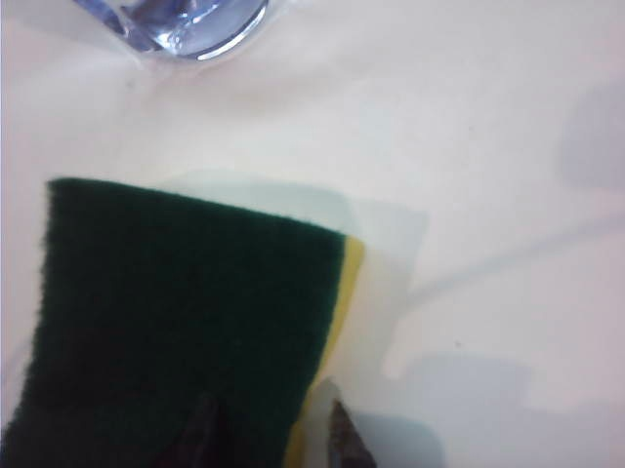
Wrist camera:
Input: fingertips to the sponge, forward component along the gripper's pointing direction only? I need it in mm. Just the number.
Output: 28
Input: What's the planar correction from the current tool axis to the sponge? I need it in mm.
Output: left 28 / up 5
